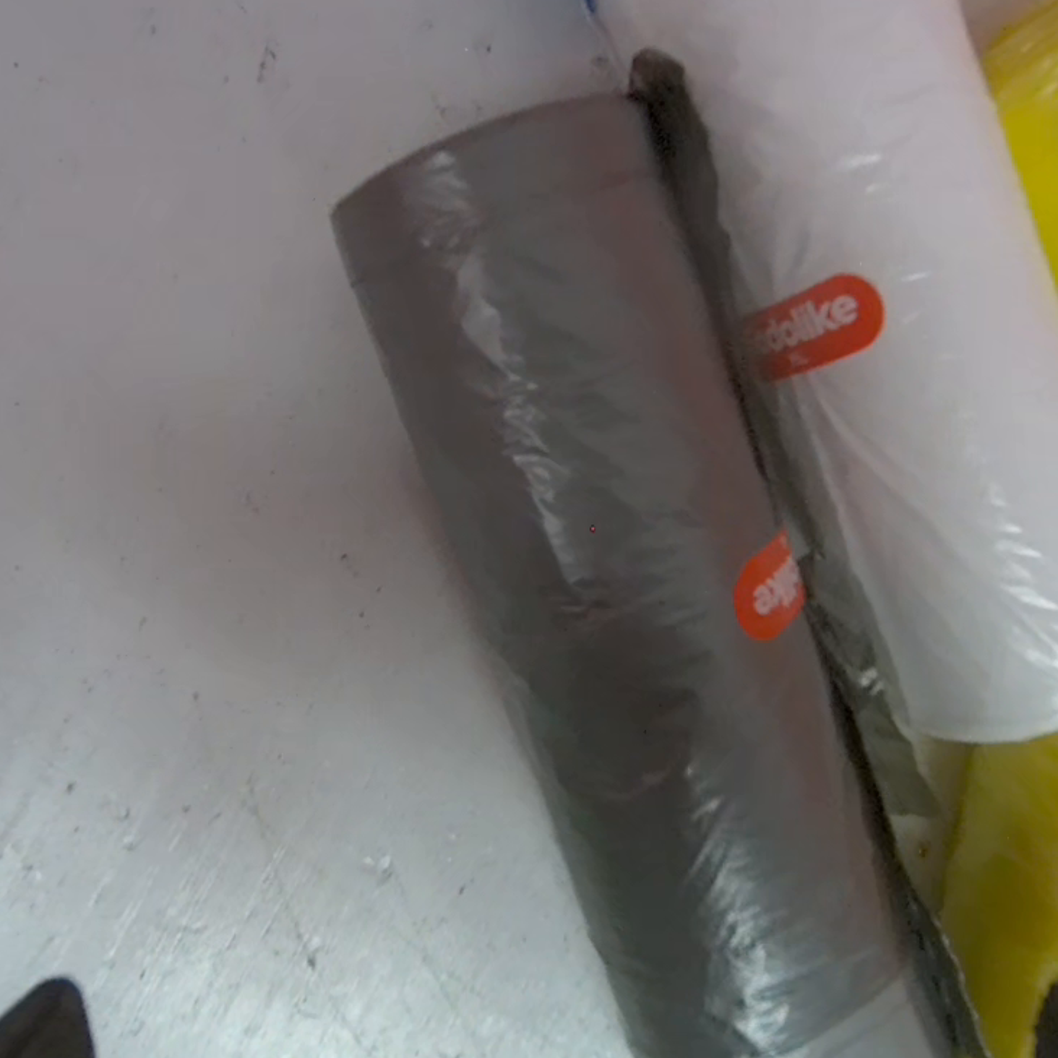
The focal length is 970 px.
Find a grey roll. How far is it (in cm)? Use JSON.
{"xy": [506, 242], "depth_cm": 11.7}
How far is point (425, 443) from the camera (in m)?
0.124
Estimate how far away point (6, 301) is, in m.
0.136
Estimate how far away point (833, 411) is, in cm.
13.6
